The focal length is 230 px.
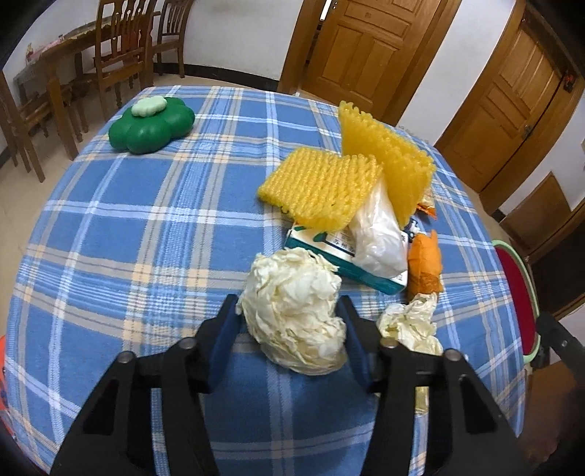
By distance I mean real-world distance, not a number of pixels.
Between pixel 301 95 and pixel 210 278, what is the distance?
203.8 cm

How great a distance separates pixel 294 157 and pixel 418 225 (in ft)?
0.473

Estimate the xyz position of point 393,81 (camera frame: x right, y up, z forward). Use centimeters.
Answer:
(83.0, 128.7, 133.0)

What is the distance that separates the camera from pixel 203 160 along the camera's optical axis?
18.3 cm

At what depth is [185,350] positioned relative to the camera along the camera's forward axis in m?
0.070

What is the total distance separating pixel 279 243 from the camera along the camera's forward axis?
0.154 meters

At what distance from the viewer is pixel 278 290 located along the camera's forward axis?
0.300 ft

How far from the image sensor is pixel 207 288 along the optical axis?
12.7 cm

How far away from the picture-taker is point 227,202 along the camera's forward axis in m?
0.164

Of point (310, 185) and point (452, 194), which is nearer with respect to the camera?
point (310, 185)

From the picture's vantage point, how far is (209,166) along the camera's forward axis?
180 mm

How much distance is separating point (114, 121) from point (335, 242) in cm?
30.5

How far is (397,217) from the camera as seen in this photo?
155 mm

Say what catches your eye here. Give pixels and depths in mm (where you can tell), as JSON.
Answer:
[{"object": "smaller crumpled cream paper wad", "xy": [411, 325], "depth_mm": 112}, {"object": "orange crumpled wrapper", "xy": [424, 269], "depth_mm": 133}, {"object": "green flower-shaped plastic container", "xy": [151, 124], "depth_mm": 161}, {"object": "large crumpled cream paper wad", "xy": [294, 309], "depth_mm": 91}, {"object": "white-and-teal tissue pack", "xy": [365, 271]}, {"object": "blue plaid tablecloth", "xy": [146, 238], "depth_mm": 132}]

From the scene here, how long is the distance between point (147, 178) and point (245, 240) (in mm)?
105

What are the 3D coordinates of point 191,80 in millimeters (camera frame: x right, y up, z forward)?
(-913, 1489, 1524)

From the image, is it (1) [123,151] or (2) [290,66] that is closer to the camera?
(1) [123,151]

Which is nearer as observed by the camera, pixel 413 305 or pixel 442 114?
pixel 413 305
